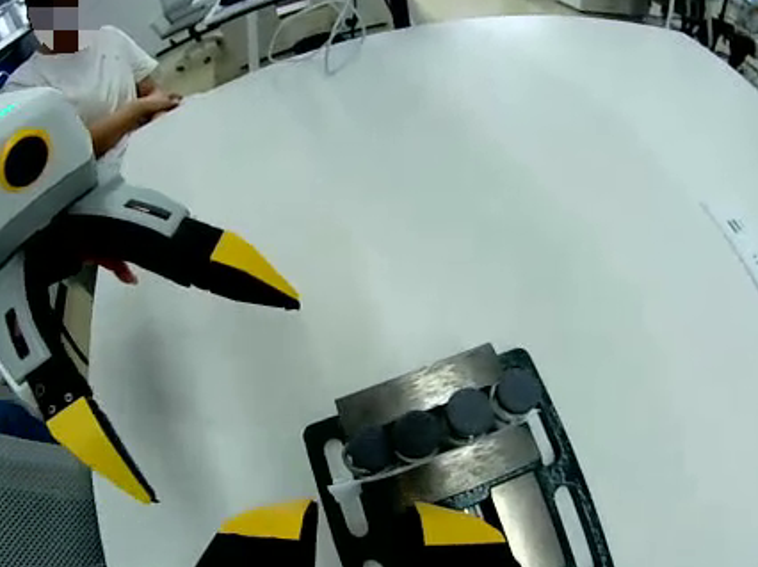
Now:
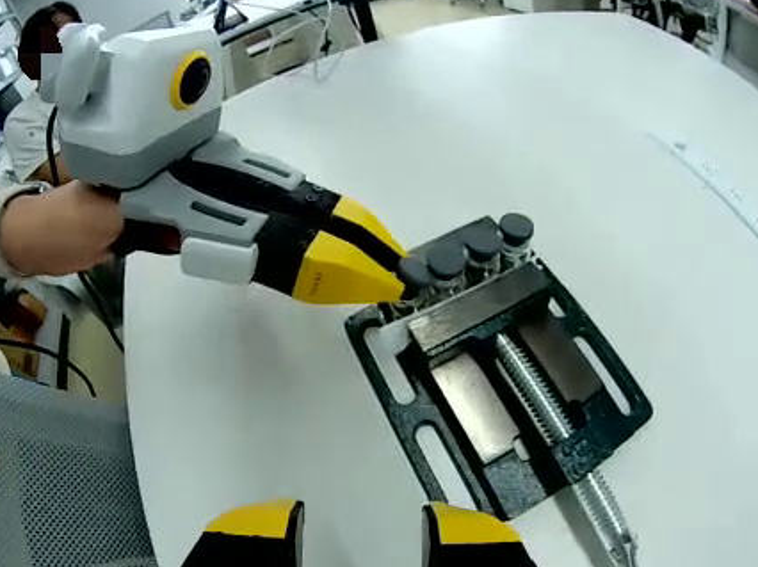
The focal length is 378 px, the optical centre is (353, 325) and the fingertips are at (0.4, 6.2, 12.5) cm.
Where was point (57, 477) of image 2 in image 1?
[28, 524]
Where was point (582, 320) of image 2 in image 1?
[569, 465]
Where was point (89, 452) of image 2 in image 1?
[56, 499]
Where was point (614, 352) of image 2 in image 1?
[592, 506]
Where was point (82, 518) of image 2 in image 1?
[52, 564]
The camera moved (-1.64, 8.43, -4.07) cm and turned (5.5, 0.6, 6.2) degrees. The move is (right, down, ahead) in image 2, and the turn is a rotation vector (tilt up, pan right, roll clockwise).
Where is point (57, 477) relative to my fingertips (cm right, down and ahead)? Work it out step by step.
Match in image 1: (28, 524)
Lens distortion: too large to triangulate
Depth by eye ~ 19.6 cm
Right of the camera ~ -21.6 cm
Down from the camera ~ 11.1 cm
Offset = (right, down, depth) - fingertips = (-21.6, 11.1, 19.6) - (0.4, 6.2, 12.5) = (-22.0, 4.9, 7.1) cm
Would the fingertips close on that exact spot? no
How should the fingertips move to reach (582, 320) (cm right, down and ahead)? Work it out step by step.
Match in image 1: (569, 465)
Lens distortion: too large to triangulate
Depth by eye ~ 20.3 cm
Right of the camera ~ 14.2 cm
Down from the camera ~ -0.3 cm
Offset = (right, down, depth) - fingertips = (14.2, -0.3, 20.3) - (0.4, 6.2, 12.5) = (13.8, -6.5, 7.8) cm
Would the fingertips close on that exact spot? no
